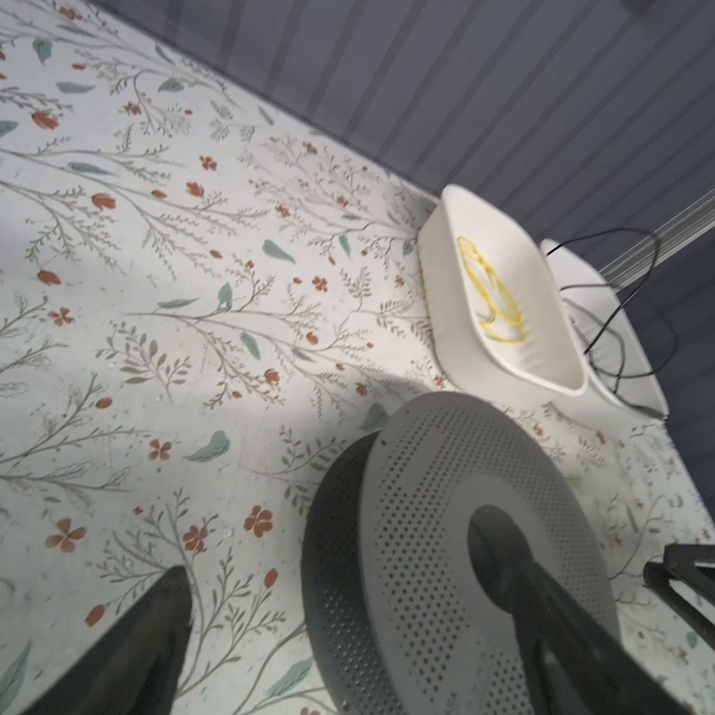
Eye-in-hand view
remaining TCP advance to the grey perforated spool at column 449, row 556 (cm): 8
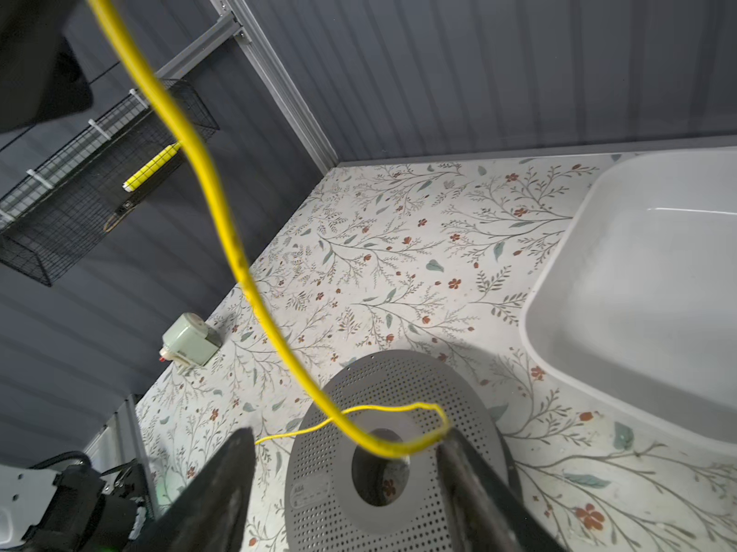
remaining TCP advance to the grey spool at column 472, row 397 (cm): 12
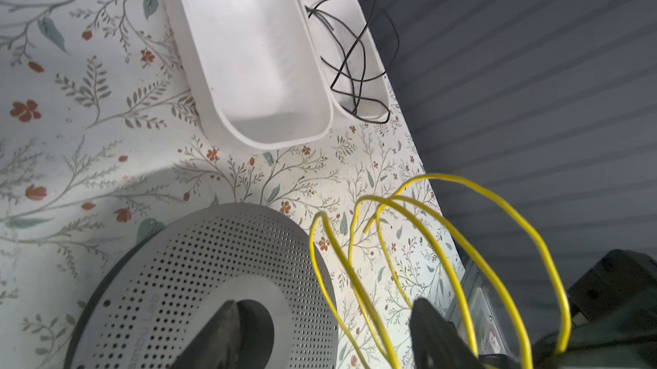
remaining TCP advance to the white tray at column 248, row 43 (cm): 34
